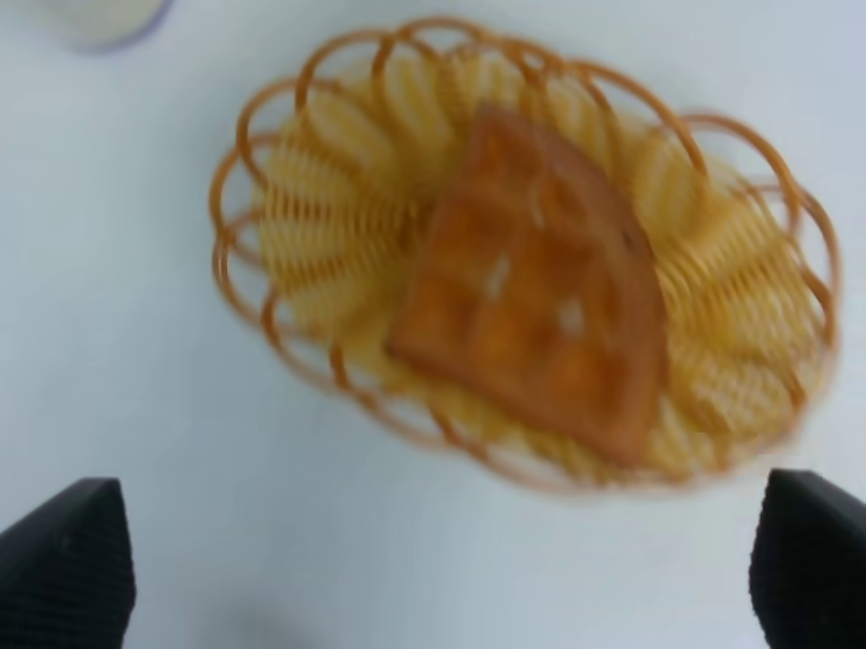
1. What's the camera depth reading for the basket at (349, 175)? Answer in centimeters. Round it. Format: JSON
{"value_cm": 28}
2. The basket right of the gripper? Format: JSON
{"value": false}
